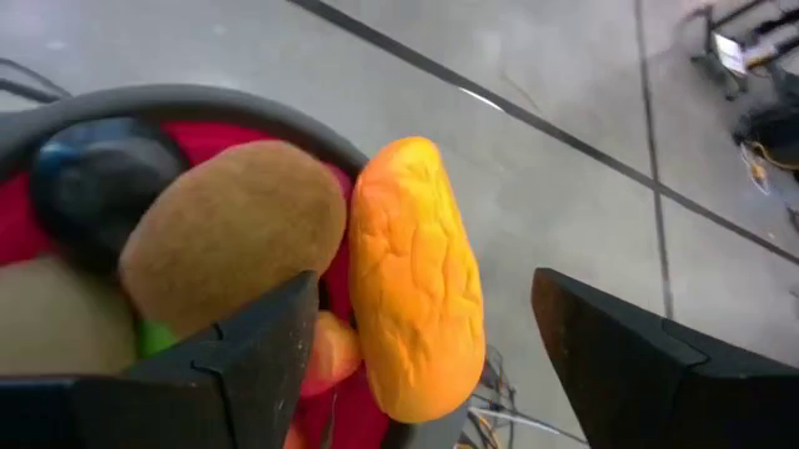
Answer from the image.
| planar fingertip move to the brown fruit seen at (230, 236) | 5.7cm left and 1.2cm up. |
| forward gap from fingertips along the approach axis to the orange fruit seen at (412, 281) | 3.5cm. |
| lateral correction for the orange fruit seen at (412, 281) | 0.5cm left. |
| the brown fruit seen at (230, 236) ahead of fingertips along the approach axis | 0.8cm. |
